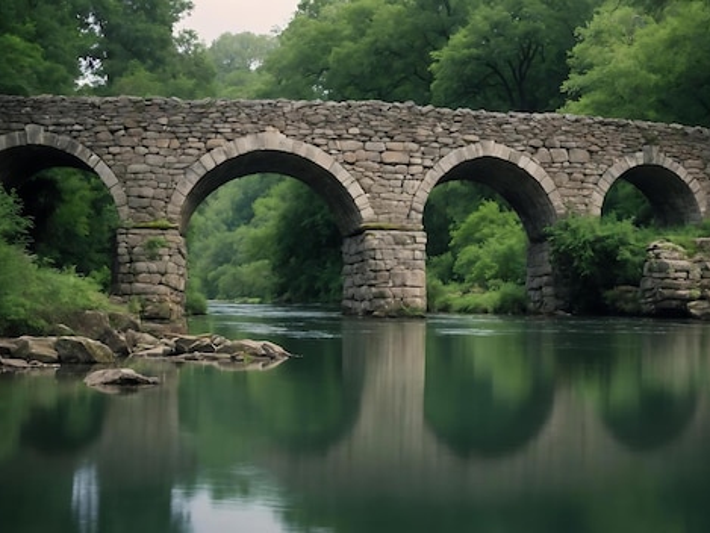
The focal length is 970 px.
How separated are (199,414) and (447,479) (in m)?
2.21

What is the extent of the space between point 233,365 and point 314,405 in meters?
2.74

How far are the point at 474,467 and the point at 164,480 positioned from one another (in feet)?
4.29

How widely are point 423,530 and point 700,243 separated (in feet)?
59.1

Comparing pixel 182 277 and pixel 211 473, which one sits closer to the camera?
pixel 211 473

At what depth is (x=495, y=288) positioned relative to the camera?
88.7 ft

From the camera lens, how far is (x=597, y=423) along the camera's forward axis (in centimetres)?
546

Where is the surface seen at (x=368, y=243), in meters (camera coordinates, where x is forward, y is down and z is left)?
(19.91, -0.48, -0.28)

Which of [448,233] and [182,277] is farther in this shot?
[448,233]

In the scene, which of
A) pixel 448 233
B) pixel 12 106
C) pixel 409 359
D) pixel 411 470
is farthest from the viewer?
pixel 448 233

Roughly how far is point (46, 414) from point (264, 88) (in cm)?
3819

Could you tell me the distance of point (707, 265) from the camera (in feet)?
62.7

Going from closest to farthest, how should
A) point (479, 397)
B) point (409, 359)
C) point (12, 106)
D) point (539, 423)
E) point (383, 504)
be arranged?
point (383, 504) → point (539, 423) → point (479, 397) → point (409, 359) → point (12, 106)

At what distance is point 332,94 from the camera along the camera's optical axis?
39087mm

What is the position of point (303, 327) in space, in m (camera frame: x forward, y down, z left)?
(16.56, 1.04, 0.87)

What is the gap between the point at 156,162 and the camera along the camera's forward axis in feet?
63.6

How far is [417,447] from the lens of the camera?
184 inches

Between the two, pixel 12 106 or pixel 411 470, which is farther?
pixel 12 106

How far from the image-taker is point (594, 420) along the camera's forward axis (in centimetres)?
556

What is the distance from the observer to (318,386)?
23.9ft

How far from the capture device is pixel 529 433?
5.12 metres

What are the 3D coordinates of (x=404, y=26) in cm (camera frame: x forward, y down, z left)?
(3852, -952, -198)

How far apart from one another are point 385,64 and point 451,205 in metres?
6.83
